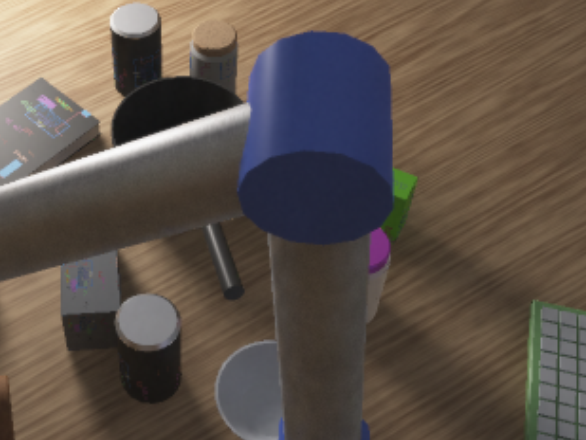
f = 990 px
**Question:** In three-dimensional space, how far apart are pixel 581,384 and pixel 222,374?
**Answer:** 36.8 cm.

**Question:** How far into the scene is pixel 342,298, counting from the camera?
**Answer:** 61.9 cm.

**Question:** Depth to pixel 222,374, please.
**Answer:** 106.1 cm.

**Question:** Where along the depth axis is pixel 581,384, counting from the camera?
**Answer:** 111.6 cm.

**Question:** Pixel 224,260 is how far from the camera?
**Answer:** 104.2 cm.

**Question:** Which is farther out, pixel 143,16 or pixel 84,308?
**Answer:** Pixel 143,16.

